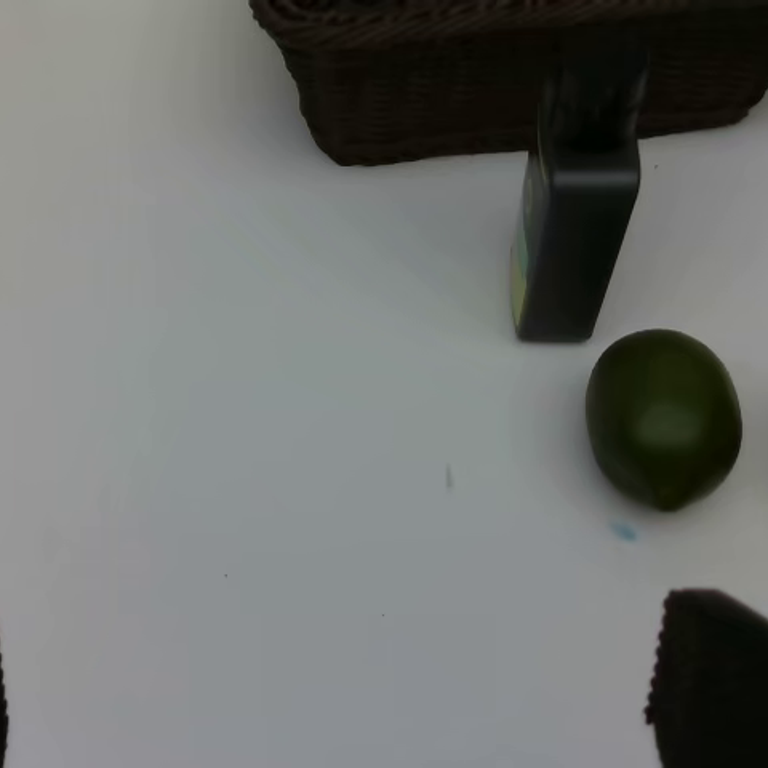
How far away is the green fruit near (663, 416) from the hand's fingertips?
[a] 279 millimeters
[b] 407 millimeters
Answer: [a]
